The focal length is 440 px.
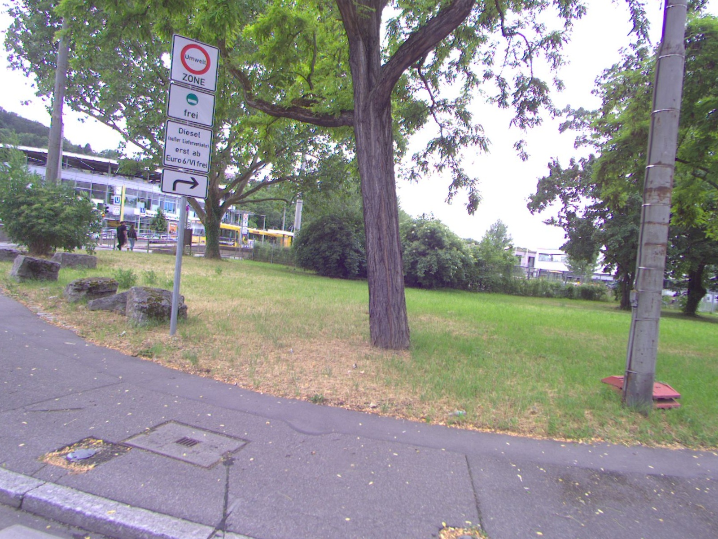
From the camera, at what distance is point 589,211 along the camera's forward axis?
24.3 meters

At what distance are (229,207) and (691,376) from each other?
24869 mm

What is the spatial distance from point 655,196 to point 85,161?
92863 millimetres

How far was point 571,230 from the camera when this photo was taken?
26.9 m

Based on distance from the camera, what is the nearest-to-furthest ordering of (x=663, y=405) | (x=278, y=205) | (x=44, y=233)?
(x=663, y=405) → (x=44, y=233) → (x=278, y=205)

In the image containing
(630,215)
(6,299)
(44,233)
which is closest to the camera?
(6,299)

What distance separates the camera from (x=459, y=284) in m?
27.5

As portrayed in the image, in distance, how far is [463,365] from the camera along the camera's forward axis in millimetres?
6153

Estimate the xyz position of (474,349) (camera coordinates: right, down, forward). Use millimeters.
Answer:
(1895, 1264, 7144)

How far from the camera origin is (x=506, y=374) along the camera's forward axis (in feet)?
19.3

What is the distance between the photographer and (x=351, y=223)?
1140 inches

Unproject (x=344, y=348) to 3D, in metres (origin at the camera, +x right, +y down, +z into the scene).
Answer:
(-0.21, 1.13, 6.55)

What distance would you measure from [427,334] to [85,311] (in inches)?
228

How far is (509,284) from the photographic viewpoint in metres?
28.5

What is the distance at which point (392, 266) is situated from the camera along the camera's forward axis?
258 inches

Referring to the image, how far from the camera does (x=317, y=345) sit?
21.7 feet

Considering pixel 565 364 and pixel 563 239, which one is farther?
pixel 563 239

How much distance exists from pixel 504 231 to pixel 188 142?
6878 centimetres

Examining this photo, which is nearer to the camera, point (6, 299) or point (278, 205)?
point (6, 299)

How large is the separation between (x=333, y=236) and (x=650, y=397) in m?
23.0

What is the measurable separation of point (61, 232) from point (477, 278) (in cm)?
2051

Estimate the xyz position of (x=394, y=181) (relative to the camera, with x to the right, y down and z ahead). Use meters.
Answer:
(0.53, -1.24, 6.53)

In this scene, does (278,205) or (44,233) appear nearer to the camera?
(44,233)
